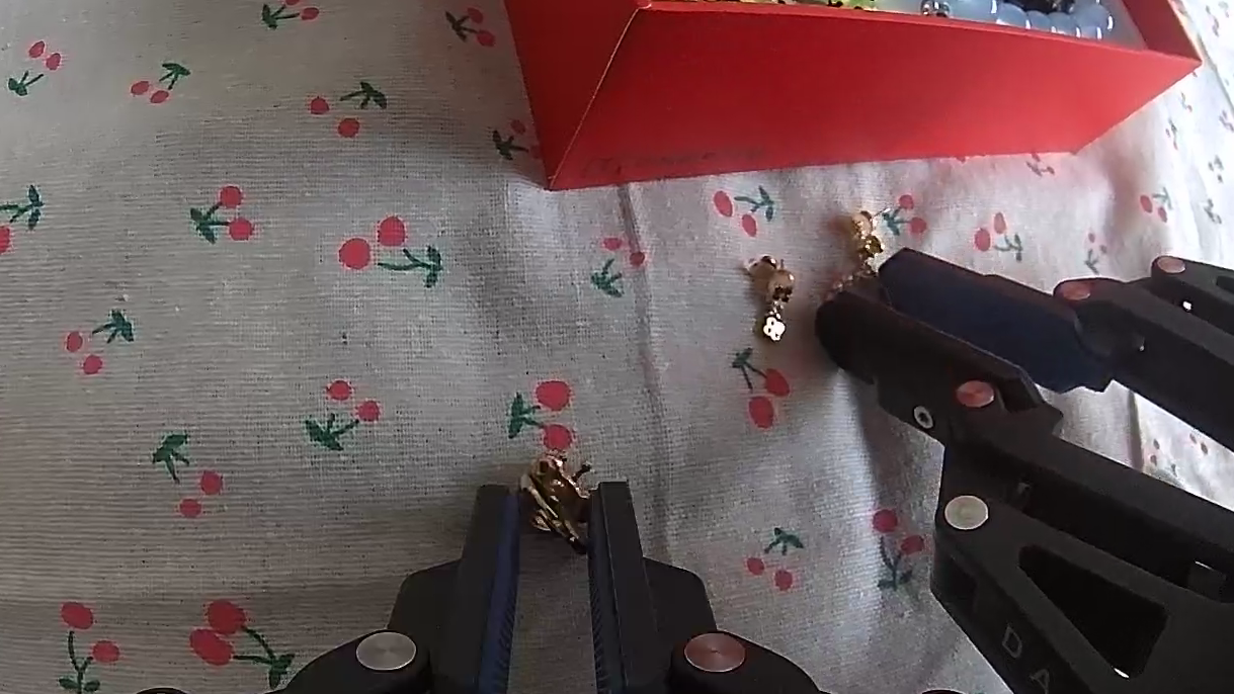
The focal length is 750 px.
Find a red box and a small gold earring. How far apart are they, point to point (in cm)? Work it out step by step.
Red box: at (643, 85), depth ~ 11.8 cm
Small gold earring: at (772, 276), depth ~ 15.5 cm
Difference in the image plane ~ 4.4 cm
Depth difference = 15.5 - 11.8 = 3.7 cm
Distance = sqrt(difference in the image plane**2 + depth difference**2) = sqrt(4.4**2 + 3.7**2) = 5.7 cm
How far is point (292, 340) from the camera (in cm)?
12.7
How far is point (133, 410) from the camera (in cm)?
11.6
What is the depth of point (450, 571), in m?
0.099
